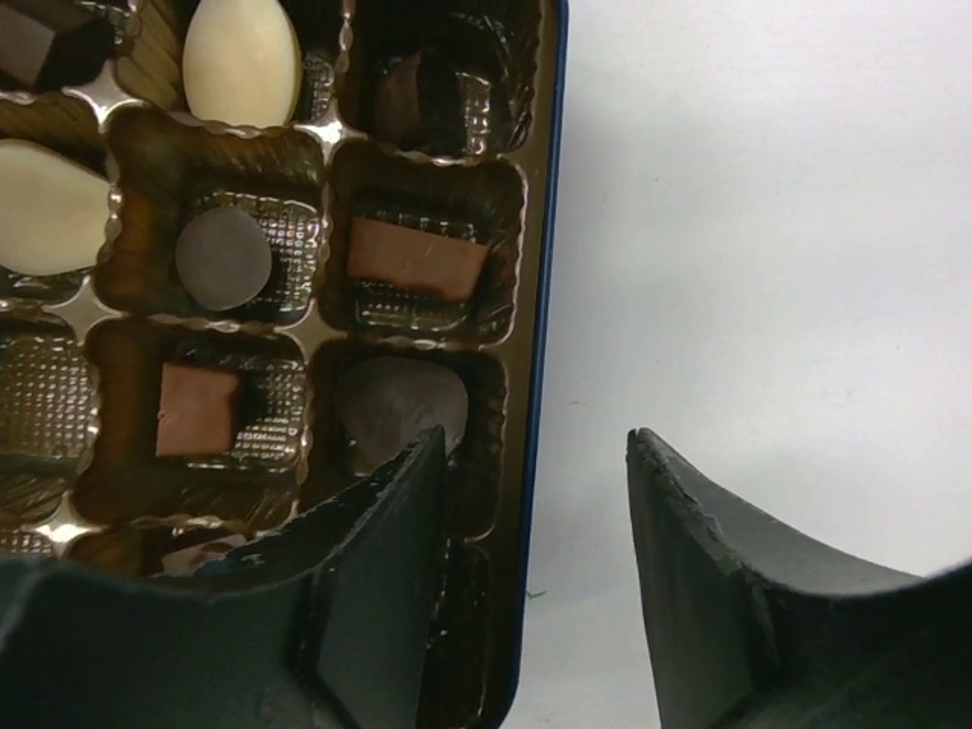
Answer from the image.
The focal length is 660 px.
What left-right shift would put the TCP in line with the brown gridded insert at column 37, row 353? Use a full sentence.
The lateral shift required before the jaws line up with the brown gridded insert at column 37, row 353 is 124 millimeters left.
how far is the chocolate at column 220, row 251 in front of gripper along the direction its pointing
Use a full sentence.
For the fingertips to be even with the chocolate at column 220, row 251, the arm must advance 40 millimeters.
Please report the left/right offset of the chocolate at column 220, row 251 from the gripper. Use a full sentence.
Centering the tool tip on the chocolate at column 220, row 251 calls for a sideways translation of 76 millimeters left.
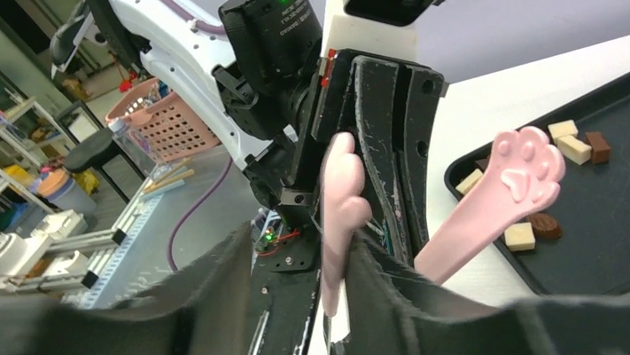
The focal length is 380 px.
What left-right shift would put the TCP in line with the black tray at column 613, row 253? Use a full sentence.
The lateral shift required before the jaws line up with the black tray is 302 millimeters right.
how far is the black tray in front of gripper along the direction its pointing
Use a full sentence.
For the fingertips to be even with the black tray, the arm must advance 98 millimeters.
